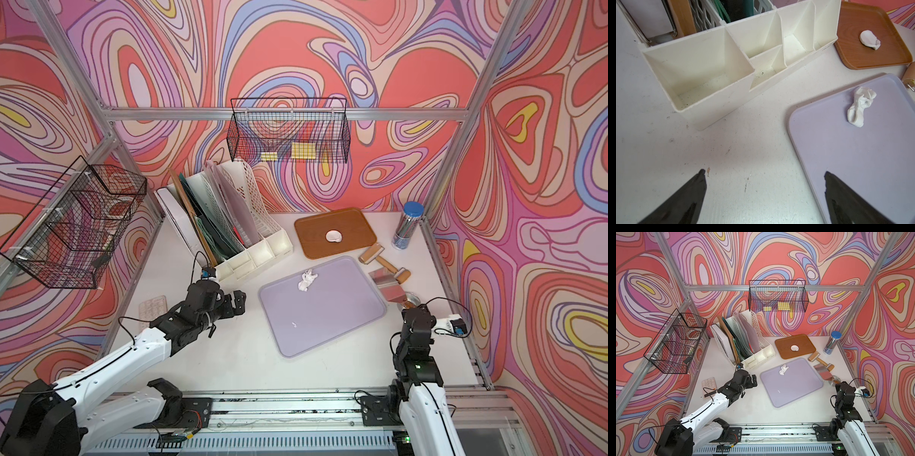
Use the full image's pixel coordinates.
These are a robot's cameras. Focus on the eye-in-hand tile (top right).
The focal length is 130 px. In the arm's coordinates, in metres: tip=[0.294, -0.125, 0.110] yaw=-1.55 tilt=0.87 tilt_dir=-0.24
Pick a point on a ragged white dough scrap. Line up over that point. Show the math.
Ragged white dough scrap: pixel (858, 108)
Going straight down, the gripper lands at: (744, 171)
Gap right in the image ≈ 0.239 m
Gap up in the image ≈ 0.111 m
Image right, in the arm's axes = (cos(yaw), sin(yaw)) = (cos(-1.55), sin(-1.55)) = (0.021, -1.000)
Image up, in the arm's axes = (-sin(yaw), cos(yaw)) = (1.000, 0.021)
Move = gap right × image right + gap up × image up = 0.239 × (0.021, -1.000) + 0.111 × (1.000, 0.021) = (0.116, -0.237) m
New position = tip + move = (0.294, -0.125) + (0.116, -0.237) = (0.410, -0.362) m
Length of the move = √(0.116² + (-0.237)²) = 0.264 m
Already lined up (within 0.02 m)? 0.264 ≥ 0.02, so no
